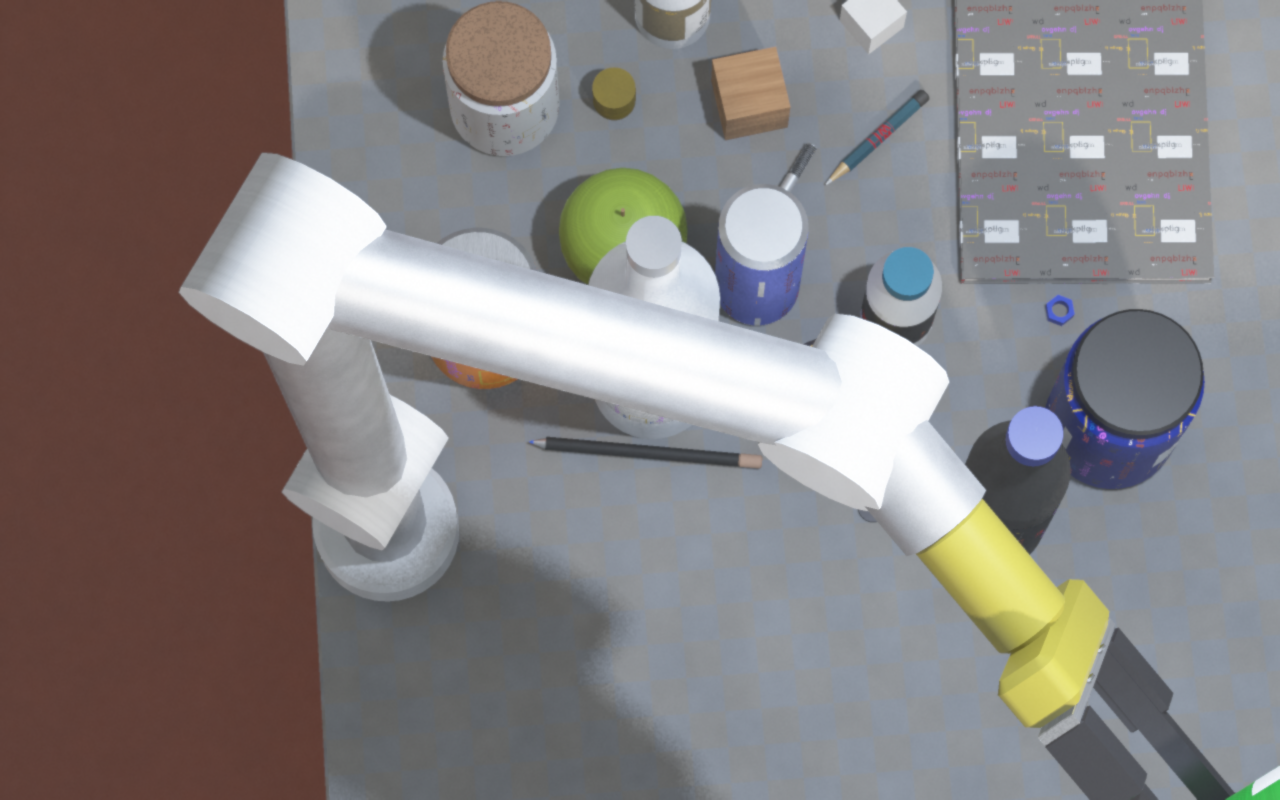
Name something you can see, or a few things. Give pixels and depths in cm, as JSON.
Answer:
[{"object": "pencil", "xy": [880, 134], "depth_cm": 225.3}, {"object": "pen", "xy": [649, 452], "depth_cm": 220.4}]

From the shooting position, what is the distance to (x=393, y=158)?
2258 mm

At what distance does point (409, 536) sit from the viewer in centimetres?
212.6

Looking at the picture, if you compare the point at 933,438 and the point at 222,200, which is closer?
the point at 933,438

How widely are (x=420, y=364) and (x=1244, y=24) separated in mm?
567

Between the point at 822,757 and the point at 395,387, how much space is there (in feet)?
1.145

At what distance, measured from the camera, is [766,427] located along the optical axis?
1.706 metres

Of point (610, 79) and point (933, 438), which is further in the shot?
point (610, 79)

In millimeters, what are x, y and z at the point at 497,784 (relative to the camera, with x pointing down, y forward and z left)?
(232, 2163, 86)

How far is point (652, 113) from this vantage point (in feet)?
7.432

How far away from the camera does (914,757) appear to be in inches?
85.32

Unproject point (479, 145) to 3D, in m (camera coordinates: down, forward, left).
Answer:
(-0.159, 2.243, 0.100)

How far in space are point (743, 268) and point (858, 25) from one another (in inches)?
8.80

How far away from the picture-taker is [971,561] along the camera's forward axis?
1.732 meters

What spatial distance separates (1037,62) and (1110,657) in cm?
58.0

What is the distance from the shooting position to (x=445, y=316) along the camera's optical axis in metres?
1.635

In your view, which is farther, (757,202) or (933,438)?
(757,202)

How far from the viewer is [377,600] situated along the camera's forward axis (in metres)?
2.186
